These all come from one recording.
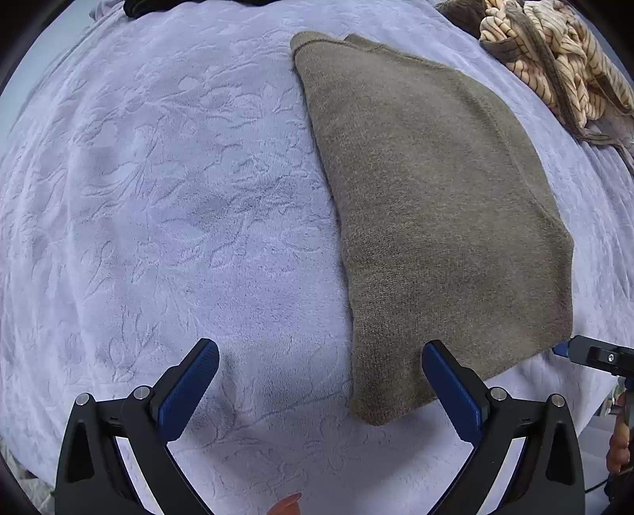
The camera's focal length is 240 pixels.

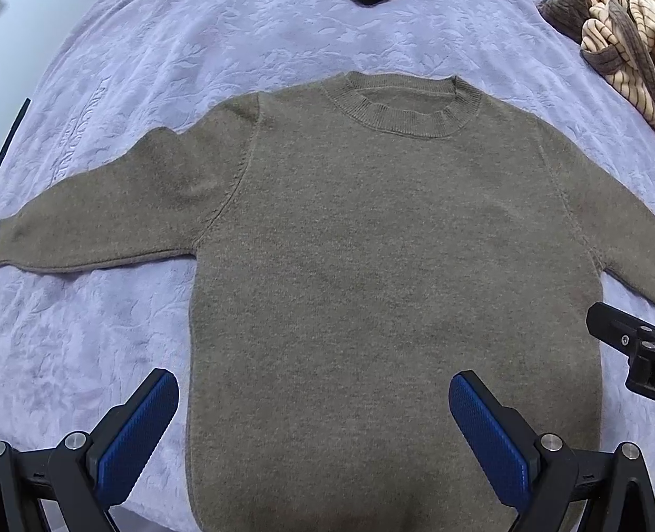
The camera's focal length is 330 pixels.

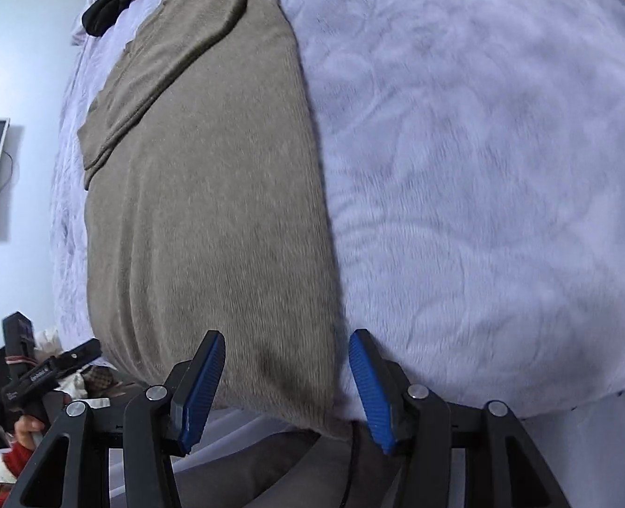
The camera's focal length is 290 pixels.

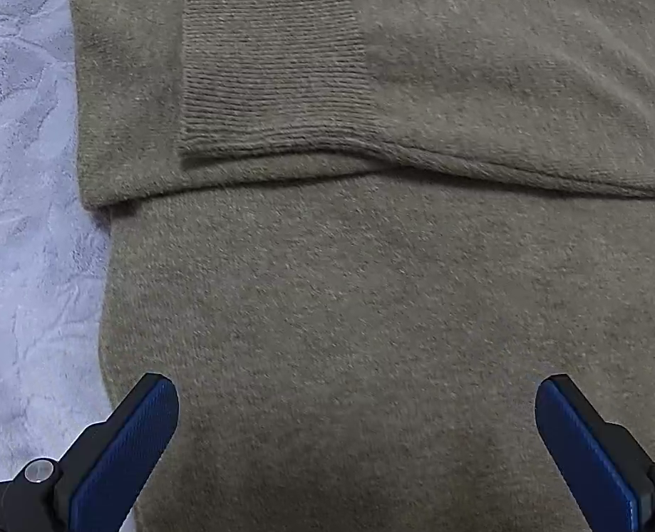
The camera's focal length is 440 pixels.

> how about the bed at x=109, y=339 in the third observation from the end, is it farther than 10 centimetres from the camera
yes
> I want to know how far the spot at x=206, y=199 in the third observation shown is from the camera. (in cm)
16.4
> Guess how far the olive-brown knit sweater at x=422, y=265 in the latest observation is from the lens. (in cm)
16.4
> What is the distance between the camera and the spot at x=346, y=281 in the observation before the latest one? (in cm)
11.7
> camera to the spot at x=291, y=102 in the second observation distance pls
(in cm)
32.3
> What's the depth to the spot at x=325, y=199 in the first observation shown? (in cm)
15.3
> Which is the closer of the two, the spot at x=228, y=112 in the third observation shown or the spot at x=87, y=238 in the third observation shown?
spot at x=228, y=112 in the third observation shown
